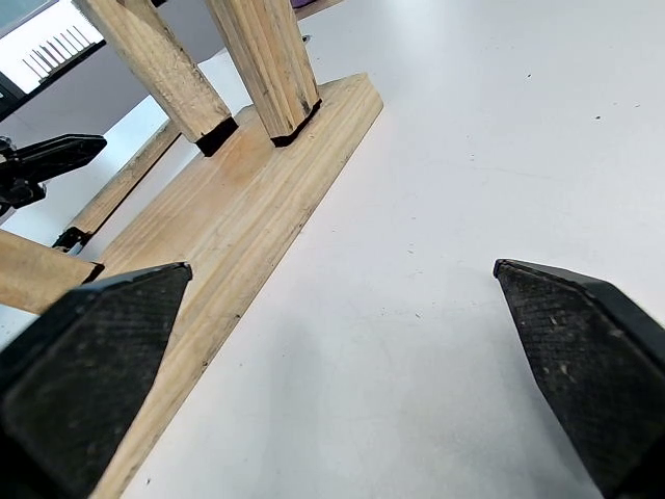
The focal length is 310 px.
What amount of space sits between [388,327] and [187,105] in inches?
9.22

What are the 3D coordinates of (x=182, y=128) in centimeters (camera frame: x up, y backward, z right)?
(10.5, -25.1, -12.4)

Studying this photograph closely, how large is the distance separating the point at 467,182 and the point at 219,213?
0.138m

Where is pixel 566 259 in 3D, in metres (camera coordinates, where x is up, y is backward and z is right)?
(0.000, -0.100, 0.072)

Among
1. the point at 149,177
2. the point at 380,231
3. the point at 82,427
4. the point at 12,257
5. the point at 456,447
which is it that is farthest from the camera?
the point at 149,177

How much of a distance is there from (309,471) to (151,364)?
5.6 cm

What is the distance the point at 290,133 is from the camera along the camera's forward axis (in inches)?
7.72

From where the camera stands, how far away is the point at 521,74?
0.541 ft

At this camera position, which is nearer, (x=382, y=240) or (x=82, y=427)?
(x=82, y=427)

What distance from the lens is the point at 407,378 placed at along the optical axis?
99mm

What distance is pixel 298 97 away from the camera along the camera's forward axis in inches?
7.64

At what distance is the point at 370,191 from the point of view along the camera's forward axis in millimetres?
164

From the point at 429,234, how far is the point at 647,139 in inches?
3.23

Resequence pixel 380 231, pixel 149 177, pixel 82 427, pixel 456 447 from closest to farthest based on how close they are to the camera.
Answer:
pixel 82 427, pixel 456 447, pixel 380 231, pixel 149 177

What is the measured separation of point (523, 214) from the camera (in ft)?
0.381

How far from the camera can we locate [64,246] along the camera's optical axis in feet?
1.109

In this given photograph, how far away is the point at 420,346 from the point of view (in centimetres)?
10.3

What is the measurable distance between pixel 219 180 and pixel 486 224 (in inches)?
7.11

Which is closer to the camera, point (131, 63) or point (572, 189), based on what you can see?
point (572, 189)

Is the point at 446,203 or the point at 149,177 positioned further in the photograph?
the point at 149,177

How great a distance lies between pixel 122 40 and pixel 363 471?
0.281 m

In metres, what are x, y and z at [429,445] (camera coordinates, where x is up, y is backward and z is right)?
(-0.050, -0.086, 0.025)

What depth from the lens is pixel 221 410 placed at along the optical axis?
12.3 cm
